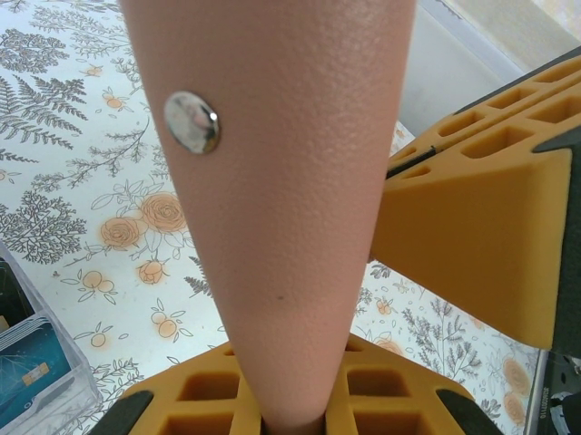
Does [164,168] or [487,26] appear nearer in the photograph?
[164,168]

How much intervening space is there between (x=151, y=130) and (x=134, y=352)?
8.24 inches

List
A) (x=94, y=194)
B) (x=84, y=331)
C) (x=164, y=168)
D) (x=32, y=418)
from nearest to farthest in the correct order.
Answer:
(x=32, y=418), (x=84, y=331), (x=94, y=194), (x=164, y=168)

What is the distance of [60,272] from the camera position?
0.776 feet

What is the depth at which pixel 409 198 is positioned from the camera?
0.235ft

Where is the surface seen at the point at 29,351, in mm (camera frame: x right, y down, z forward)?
(-122, 64, 168)

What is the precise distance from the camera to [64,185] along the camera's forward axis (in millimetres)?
272

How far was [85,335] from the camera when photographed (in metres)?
0.223

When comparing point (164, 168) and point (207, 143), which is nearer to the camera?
point (207, 143)

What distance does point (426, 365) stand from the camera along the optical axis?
13.40 inches

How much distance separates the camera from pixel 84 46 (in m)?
0.365

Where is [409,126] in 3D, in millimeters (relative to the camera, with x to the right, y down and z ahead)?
(247, -183, 714)

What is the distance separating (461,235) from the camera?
0.065m

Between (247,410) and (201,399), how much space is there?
0.74 inches

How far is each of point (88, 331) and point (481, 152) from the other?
24.1cm

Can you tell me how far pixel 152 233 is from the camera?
0.284 metres

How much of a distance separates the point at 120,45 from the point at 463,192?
0.434m
